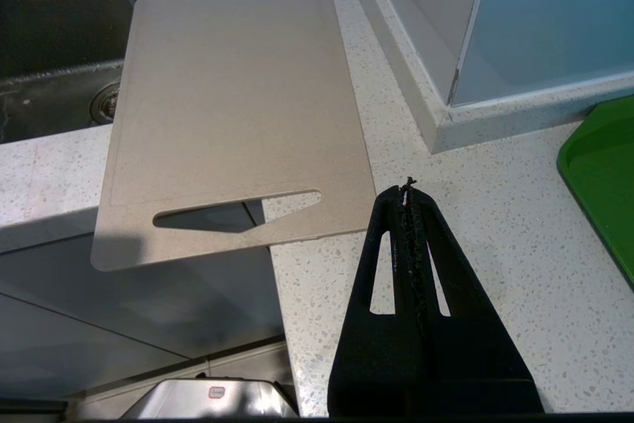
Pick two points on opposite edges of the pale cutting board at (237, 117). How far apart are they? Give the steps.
Physical span ≈ 25.2 cm
Opposite edges: (110, 138), (355, 99)
Span in the image = √((355 - 110)² + (138 - 99)²) = 248 px
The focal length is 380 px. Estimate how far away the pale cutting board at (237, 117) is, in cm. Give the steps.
Distance = focal length × physical span / span in the image = 380 × 25.2 / 248 = 38.6 cm
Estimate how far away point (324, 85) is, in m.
0.420
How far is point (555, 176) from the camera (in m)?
0.371
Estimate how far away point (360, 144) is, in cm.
38.0
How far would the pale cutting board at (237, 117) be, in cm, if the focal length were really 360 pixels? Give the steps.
Distance = focal length × physical span / span in the image = 360 × 25.2 / 248 = 36.6 cm
